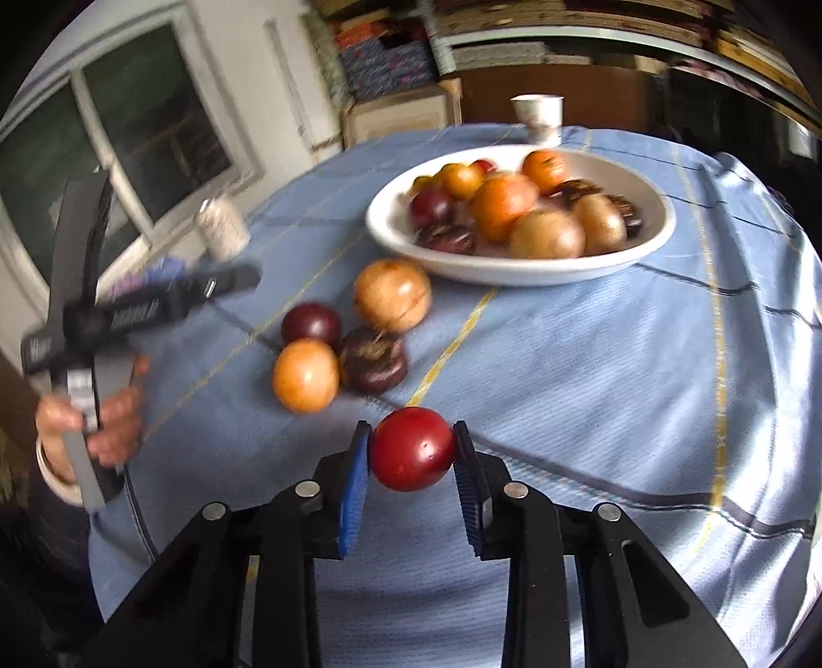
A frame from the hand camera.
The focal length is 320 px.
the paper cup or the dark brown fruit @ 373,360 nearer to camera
the dark brown fruit
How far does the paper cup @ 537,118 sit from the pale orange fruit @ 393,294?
about 16.3 inches
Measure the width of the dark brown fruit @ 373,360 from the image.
about 1.4 inches
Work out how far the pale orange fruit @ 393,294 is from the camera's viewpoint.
about 6.7 inches
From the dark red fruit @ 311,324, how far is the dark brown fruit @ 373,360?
about 1.9 inches
